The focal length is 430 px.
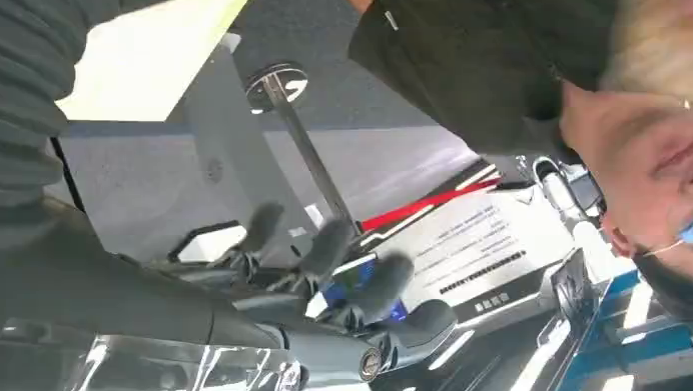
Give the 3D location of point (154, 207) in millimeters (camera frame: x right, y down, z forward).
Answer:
(-1217, 77, 2756)

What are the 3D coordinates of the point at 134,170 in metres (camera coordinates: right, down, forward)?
(-1.116, -0.131, 2.291)

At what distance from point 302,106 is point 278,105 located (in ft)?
1.31

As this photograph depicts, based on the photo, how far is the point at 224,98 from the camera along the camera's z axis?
1664 millimetres

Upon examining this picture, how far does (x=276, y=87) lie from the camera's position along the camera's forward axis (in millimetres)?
2204

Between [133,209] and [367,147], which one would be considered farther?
[367,147]

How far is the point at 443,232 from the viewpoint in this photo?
699.3 cm

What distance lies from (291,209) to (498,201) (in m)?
5.65

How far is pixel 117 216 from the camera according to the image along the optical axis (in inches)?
102.74

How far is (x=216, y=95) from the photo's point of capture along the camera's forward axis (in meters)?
1.65

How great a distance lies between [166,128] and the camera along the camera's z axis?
210.8 cm

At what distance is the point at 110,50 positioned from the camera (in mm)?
540

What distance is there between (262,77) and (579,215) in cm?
154.2

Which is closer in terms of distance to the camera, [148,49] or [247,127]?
[148,49]

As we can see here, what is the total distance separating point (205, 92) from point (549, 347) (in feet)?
12.72

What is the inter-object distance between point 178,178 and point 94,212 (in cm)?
48.6

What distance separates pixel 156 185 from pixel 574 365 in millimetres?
3737

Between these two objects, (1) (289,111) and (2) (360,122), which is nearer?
(1) (289,111)

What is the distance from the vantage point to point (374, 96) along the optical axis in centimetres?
293.5

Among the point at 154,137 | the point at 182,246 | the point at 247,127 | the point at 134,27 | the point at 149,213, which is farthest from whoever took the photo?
the point at 182,246

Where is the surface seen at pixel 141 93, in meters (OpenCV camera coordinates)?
(-0.299, -0.149, 0.636)

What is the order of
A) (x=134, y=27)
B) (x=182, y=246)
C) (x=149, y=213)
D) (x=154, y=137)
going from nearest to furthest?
(x=134, y=27)
(x=154, y=137)
(x=149, y=213)
(x=182, y=246)

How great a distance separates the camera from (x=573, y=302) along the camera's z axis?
4.19 m
